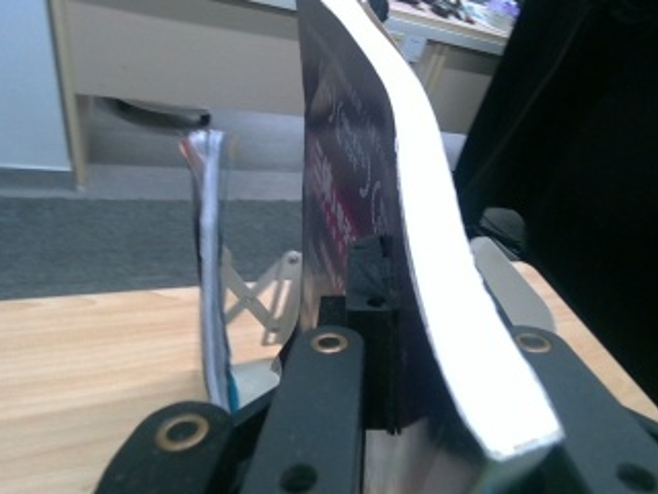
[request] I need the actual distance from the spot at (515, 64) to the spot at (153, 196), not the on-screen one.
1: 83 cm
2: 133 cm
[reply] 2
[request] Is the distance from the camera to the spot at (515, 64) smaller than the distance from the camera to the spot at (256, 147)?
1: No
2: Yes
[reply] 2
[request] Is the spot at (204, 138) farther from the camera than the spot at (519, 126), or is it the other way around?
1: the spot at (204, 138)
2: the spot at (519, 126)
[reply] 2
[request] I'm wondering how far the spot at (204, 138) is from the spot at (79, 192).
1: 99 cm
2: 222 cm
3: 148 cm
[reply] 3
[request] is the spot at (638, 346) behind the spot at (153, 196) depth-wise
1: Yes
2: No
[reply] 2
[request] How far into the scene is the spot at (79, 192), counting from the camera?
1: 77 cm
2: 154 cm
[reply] 2
